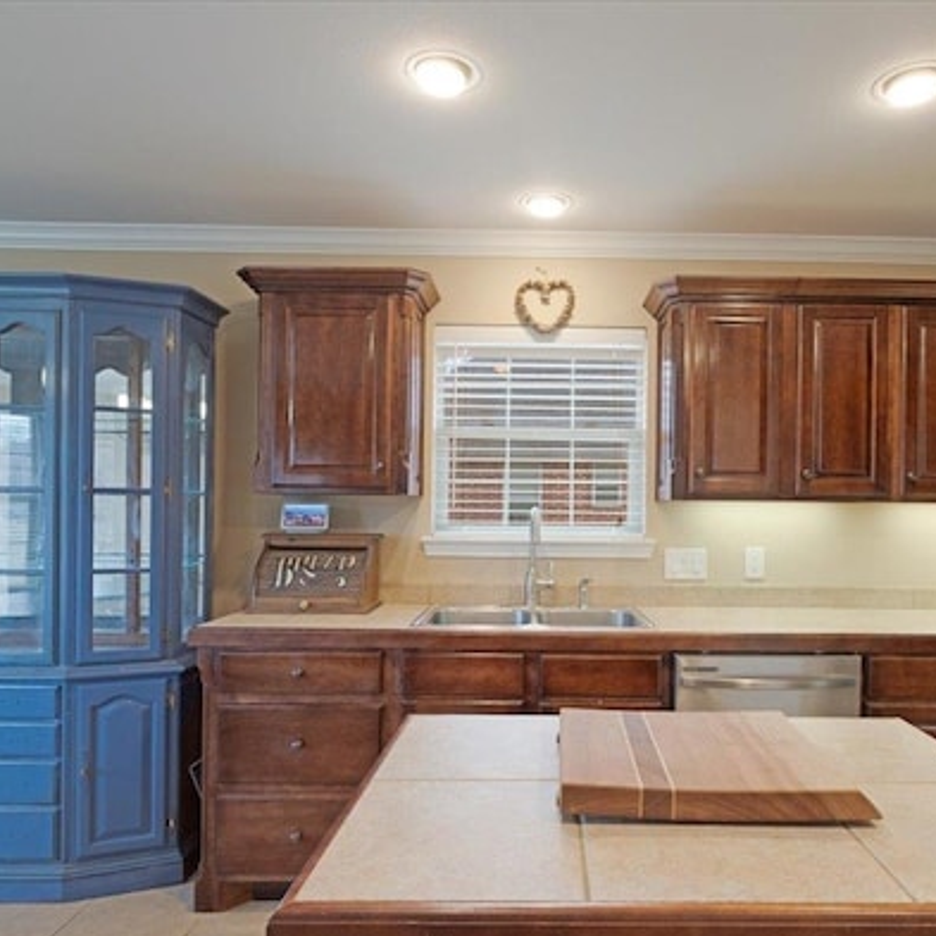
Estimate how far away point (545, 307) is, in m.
3.383
